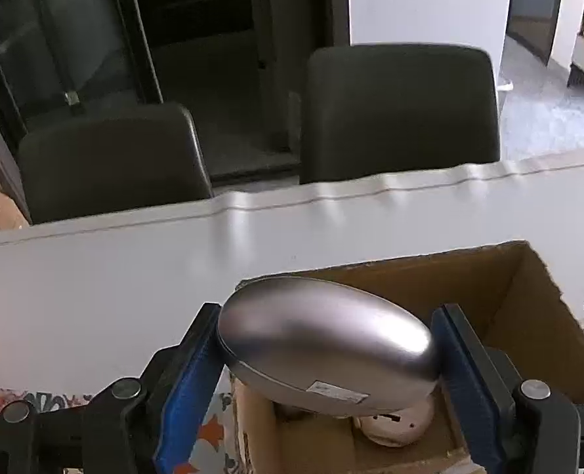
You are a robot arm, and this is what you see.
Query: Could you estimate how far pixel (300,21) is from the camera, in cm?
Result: 136.9
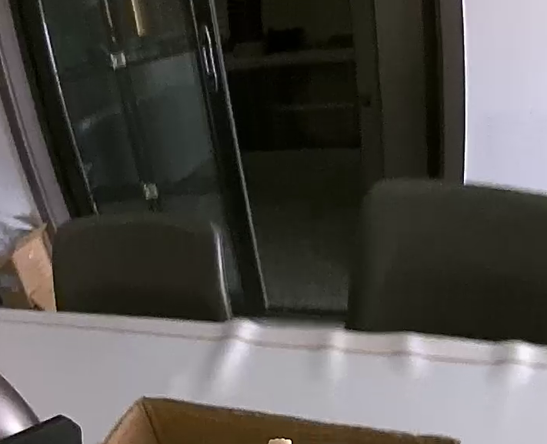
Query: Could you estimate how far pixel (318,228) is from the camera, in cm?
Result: 246.1
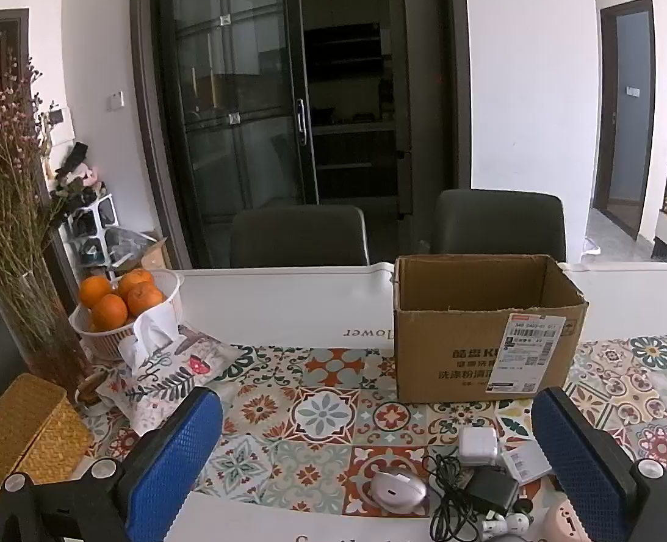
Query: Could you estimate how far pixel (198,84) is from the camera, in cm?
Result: 163.6
